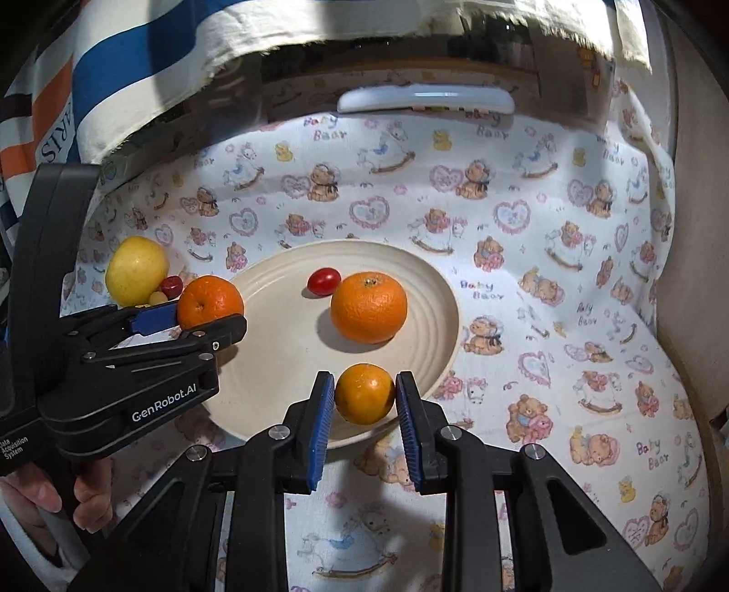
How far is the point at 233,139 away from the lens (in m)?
0.21

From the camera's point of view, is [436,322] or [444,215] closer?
[436,322]

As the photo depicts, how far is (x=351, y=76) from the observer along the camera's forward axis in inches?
9.88

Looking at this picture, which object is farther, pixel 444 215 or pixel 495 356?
pixel 444 215

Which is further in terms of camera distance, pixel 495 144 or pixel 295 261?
pixel 295 261

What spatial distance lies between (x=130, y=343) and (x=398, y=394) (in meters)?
0.29

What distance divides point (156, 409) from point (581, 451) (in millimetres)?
218

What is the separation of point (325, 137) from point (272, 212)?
0.302 feet

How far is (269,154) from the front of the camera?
0.21 m

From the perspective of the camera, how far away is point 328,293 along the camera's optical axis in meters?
0.23

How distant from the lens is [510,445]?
12.6 cm

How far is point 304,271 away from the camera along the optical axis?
0.829ft

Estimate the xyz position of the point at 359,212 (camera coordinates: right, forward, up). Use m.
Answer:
(-0.004, 0.243, 0.086)

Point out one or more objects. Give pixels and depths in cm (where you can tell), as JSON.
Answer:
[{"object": "hanging striped towel", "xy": [114, 78]}, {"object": "cherry tomato", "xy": [324, 281], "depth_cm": 22.3}, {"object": "brown wall", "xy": [697, 205]}, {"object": "tangerine", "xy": [368, 306], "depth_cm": 16.6}, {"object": "small orange fruit", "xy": [365, 393], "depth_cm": 11.1}]

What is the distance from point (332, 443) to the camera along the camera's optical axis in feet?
0.38

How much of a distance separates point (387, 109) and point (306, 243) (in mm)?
143

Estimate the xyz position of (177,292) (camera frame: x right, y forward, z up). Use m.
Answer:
(-0.213, 0.266, 0.017)

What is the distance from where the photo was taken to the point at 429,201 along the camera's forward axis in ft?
0.74
